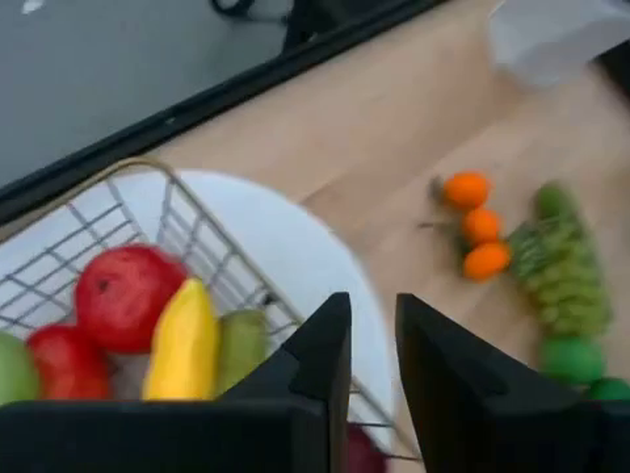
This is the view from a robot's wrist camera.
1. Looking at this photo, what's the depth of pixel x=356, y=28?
46.5 centimetres
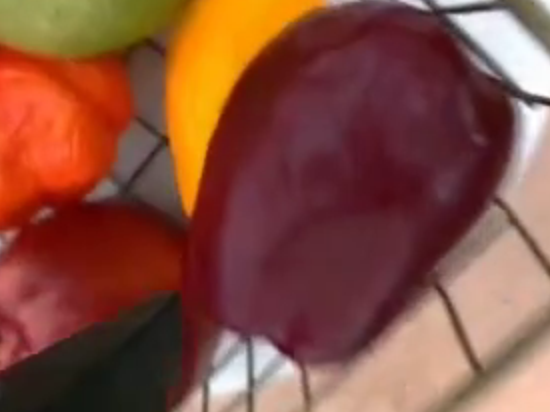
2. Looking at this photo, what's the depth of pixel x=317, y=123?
13.0 centimetres
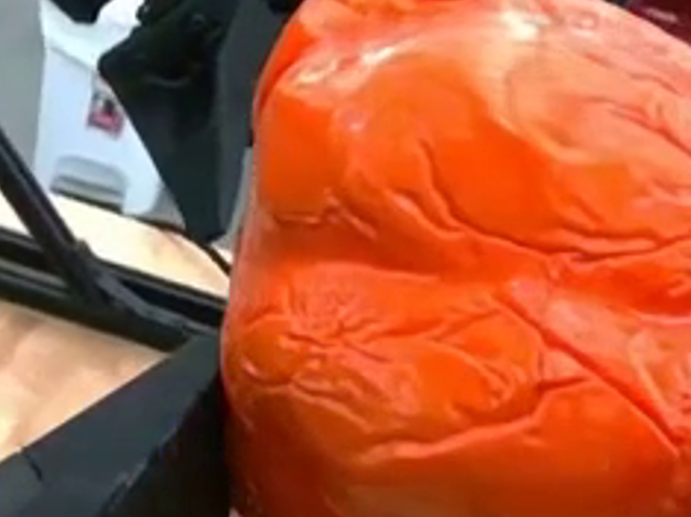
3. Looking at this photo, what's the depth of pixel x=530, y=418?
8.0 centimetres
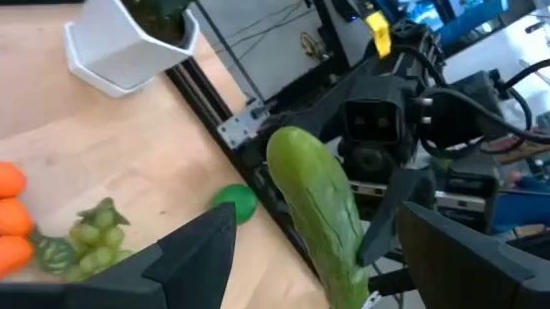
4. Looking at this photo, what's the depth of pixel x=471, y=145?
28.6 centimetres
